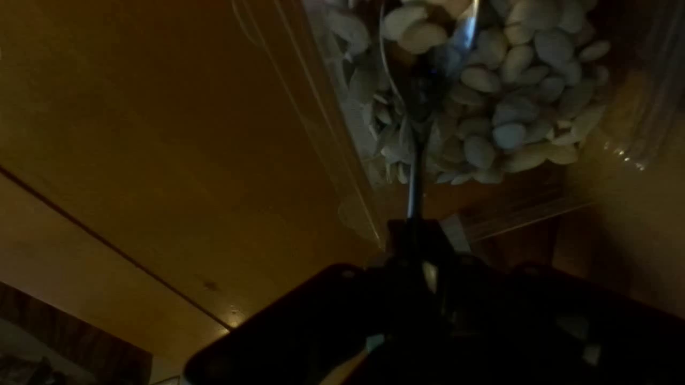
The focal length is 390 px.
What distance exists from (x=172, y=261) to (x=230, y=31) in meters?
0.178

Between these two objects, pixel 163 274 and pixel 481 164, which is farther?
pixel 163 274

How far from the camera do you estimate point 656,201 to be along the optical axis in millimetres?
205

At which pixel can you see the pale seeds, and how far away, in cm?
(514, 107), 17.4 cm

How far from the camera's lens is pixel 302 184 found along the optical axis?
0.834ft

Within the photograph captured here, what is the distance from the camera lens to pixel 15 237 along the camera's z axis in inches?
9.38

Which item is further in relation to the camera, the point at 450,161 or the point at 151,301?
the point at 151,301

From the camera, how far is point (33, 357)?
1414mm

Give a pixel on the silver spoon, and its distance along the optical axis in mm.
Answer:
[417, 176], 153 mm

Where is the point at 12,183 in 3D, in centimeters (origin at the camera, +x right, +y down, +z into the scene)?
(-17.8, -0.6, 21.0)

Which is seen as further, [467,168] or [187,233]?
[187,233]

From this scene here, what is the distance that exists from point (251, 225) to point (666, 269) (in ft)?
0.831

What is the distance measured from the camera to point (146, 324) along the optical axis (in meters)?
0.338

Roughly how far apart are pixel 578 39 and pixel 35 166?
0.264 meters

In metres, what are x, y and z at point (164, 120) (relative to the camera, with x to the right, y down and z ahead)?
(-0.092, -0.039, 0.201)

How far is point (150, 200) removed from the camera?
23.7cm

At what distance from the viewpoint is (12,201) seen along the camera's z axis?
0.218 metres

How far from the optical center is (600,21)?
16.7 centimetres

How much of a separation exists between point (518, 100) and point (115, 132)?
19.6cm
